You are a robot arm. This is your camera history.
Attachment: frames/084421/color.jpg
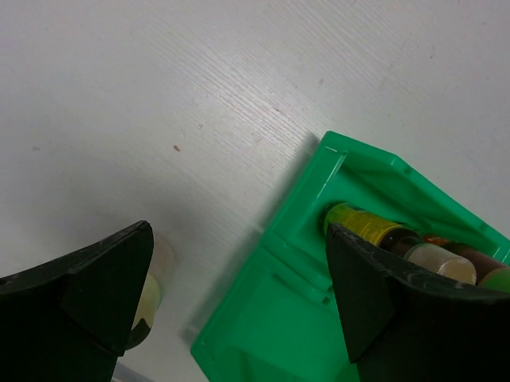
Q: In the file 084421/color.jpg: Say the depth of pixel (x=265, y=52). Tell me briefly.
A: Pixel (x=265, y=52) lies at roughly 28.7 centimeters from the camera.
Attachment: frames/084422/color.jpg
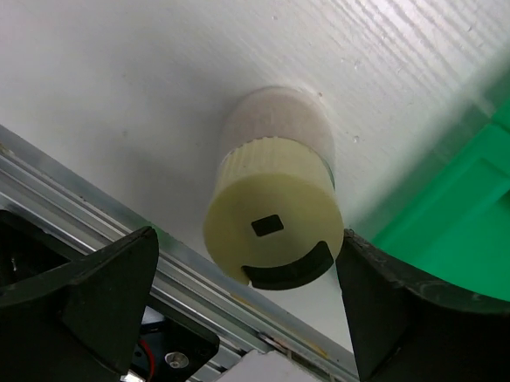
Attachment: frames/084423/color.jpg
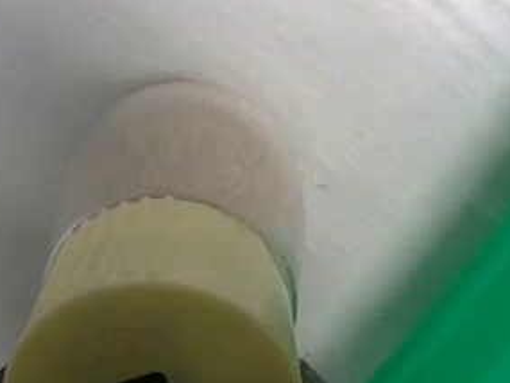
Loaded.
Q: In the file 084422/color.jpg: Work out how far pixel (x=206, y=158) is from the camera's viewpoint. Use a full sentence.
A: Judging by eye, pixel (x=206, y=158) is 21.5 centimeters from the camera.
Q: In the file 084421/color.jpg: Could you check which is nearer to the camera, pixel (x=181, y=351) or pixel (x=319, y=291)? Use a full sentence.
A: Of the two, pixel (x=181, y=351) and pixel (x=319, y=291), the one nearest the camera is pixel (x=319, y=291).
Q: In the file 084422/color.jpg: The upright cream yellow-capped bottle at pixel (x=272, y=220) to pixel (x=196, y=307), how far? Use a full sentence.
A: The straight-line distance between the upright cream yellow-capped bottle at pixel (x=272, y=220) and pixel (x=196, y=307) is 18.9 centimeters.
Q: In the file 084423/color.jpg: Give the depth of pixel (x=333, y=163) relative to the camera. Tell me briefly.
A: The distance between the lens and pixel (x=333, y=163) is 21.8 centimeters.
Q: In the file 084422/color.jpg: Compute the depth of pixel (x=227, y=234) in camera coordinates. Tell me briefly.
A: In camera coordinates, pixel (x=227, y=234) has a depth of 11.3 centimeters.
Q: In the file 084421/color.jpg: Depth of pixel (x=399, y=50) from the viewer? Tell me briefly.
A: Measured from the camera, pixel (x=399, y=50) is 30.7 centimeters away.
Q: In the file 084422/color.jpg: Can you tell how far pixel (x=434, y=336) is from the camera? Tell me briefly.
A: The range from the camera to pixel (x=434, y=336) is 6.4 centimeters.
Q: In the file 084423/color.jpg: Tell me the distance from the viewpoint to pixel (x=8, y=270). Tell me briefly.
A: The distance between the lens and pixel (x=8, y=270) is 22.4 centimeters.
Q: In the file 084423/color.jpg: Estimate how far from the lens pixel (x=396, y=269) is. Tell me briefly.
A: Pixel (x=396, y=269) has a depth from the camera of 23.0 centimeters.
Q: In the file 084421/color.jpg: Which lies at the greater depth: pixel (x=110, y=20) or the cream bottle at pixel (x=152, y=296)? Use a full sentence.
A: Of the pair pixel (x=110, y=20) and the cream bottle at pixel (x=152, y=296), the one farther out is pixel (x=110, y=20).
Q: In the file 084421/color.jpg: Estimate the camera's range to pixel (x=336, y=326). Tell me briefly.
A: From the lens, pixel (x=336, y=326) is about 33.9 centimeters away.
